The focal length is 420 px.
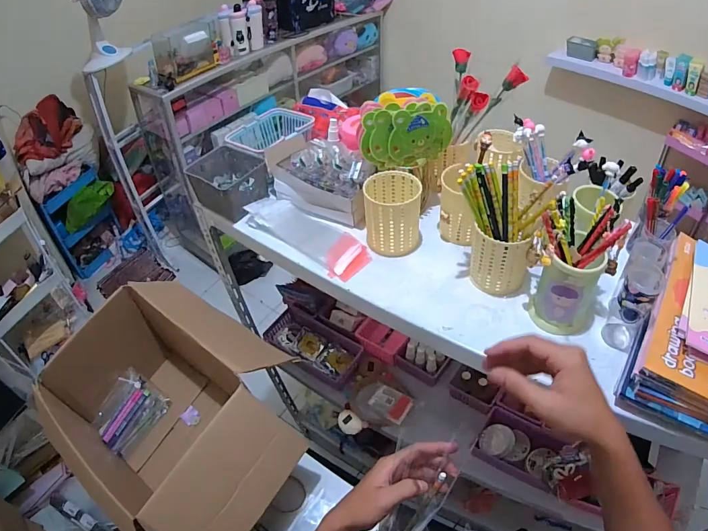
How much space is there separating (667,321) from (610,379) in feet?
0.346

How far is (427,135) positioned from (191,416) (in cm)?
77.8

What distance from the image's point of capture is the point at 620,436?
0.993ft

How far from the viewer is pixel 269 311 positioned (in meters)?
1.936

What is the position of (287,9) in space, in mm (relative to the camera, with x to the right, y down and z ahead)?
(-388, -1262, 1783)

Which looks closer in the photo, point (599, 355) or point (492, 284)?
point (599, 355)

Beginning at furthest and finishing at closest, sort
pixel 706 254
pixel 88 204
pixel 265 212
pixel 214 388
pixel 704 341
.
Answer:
pixel 88 204 > pixel 214 388 > pixel 265 212 > pixel 706 254 > pixel 704 341

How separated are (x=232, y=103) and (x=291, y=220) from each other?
1293 millimetres

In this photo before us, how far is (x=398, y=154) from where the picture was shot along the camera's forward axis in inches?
23.90

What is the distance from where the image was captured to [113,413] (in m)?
0.790

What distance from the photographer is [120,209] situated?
2.379m

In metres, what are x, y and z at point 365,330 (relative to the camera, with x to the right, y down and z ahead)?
(0.026, 0.160, 1.026)

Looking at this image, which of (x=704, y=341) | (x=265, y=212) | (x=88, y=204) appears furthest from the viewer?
(x=88, y=204)

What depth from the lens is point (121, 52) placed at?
1.512 metres

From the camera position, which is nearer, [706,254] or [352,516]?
[352,516]

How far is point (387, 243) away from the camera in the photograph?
618mm

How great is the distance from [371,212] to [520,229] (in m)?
0.213

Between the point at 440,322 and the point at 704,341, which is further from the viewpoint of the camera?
the point at 440,322

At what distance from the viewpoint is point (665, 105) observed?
130.0 cm

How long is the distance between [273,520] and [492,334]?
57.6 cm

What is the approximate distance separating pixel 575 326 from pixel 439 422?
47.1cm

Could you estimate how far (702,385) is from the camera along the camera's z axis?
0.335 metres

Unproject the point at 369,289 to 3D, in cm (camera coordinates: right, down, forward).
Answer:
(2.2, 3.4, 58.9)
